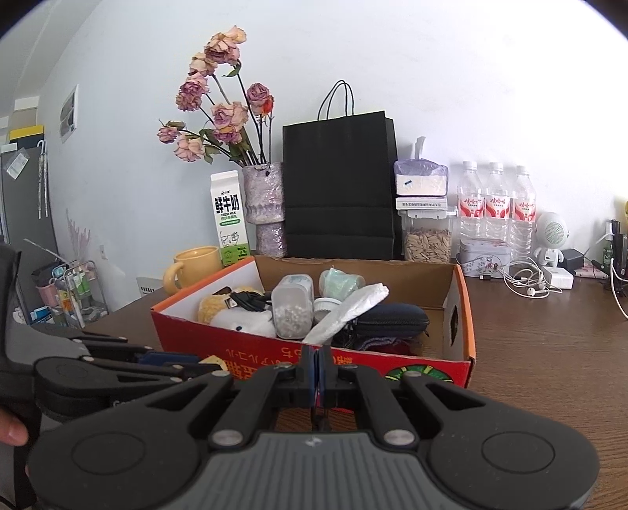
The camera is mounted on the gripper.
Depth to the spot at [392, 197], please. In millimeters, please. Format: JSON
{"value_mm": 548}
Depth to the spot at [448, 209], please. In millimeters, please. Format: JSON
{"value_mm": 514}
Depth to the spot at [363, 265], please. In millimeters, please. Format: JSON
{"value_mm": 416}
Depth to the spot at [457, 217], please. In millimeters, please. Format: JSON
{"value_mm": 556}
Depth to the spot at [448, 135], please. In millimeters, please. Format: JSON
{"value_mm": 546}
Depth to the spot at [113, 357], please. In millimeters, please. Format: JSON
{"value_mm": 185}
